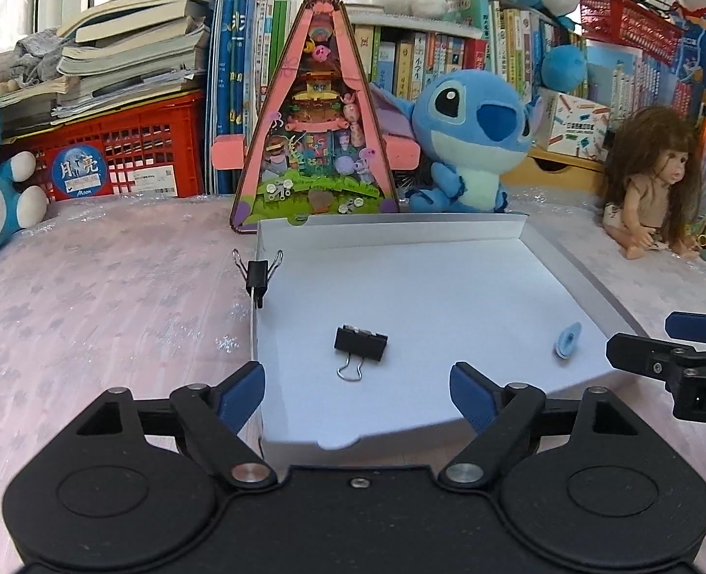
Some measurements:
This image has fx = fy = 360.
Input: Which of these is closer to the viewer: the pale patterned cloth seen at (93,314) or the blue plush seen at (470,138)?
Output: pale patterned cloth
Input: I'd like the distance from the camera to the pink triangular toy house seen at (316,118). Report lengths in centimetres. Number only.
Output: 33.8
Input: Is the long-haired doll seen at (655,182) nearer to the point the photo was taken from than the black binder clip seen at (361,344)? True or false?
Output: false
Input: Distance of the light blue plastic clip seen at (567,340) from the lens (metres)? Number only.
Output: 0.260
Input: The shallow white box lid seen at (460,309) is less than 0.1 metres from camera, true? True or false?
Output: false
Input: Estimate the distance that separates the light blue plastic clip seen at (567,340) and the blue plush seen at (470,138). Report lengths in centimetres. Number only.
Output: 22.3
